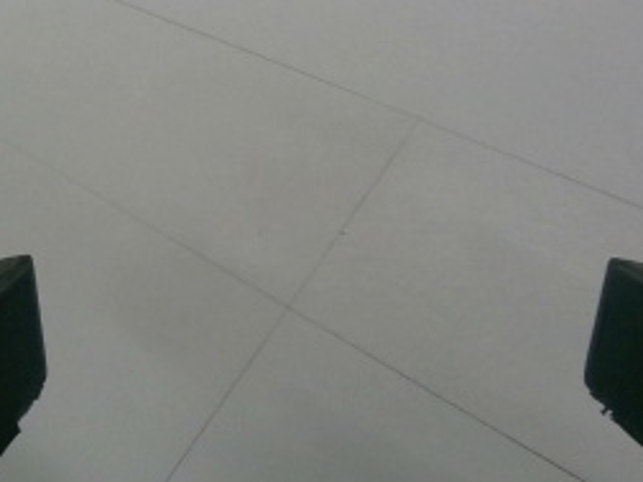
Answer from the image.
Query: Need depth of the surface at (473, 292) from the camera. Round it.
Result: The camera is 19 cm from the surface at (473, 292).
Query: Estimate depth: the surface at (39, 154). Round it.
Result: 22 cm.
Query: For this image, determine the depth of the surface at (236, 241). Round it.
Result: The camera is 20 cm from the surface at (236, 241).
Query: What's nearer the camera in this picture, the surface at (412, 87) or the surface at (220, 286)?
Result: The surface at (220, 286) is closer to the camera.
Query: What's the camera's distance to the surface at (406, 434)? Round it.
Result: 17 cm from the camera.
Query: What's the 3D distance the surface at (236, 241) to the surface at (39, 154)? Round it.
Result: About 10 cm, straight-line.
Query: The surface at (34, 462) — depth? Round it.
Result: 16 cm or so.
